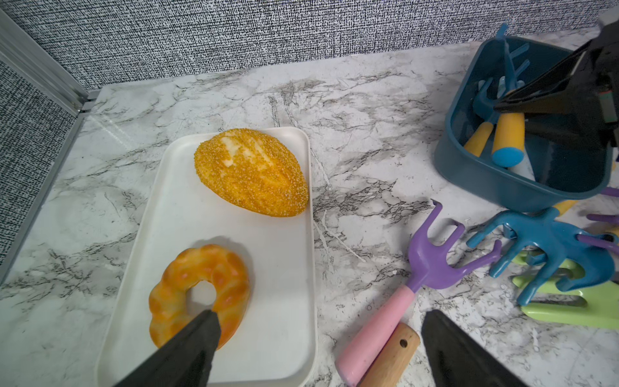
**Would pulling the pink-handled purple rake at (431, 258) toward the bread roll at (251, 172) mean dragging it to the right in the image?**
No.

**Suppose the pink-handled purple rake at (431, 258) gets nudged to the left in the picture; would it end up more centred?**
Yes.

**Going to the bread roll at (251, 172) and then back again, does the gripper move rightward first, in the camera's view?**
No.

